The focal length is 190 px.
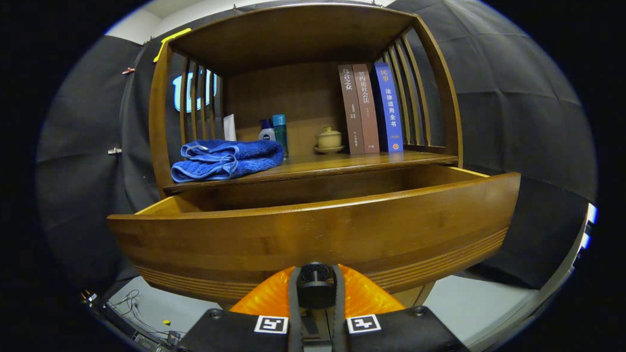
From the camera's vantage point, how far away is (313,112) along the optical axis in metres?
0.59

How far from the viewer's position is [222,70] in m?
0.49

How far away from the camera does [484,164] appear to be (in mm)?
593

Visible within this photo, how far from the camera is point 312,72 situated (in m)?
0.56

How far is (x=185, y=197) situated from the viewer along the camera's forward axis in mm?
299

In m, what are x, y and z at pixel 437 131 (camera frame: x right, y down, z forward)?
(0.591, -0.256, 0.774)

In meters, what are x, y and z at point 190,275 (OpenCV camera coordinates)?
(-0.127, 0.114, 0.144)

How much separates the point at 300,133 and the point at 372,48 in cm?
39.6

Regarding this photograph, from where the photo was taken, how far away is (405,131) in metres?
0.46

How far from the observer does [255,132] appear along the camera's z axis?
0.60 m

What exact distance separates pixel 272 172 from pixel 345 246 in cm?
20.4

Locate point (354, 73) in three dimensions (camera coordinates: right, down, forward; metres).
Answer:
(0.100, -0.292, 0.411)

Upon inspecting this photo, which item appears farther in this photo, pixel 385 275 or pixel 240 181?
pixel 240 181

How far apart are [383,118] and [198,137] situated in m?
0.45

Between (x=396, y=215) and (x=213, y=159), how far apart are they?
0.945ft

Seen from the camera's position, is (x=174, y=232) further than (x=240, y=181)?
No

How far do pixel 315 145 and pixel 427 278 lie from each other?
527 millimetres

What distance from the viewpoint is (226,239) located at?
5.48 inches

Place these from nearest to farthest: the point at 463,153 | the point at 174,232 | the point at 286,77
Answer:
the point at 174,232 < the point at 286,77 < the point at 463,153

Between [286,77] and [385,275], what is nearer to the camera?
[385,275]

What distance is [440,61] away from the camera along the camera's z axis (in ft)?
0.77

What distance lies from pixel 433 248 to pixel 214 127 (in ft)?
1.92

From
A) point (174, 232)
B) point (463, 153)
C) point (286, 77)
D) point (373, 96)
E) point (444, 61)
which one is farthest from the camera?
point (463, 153)
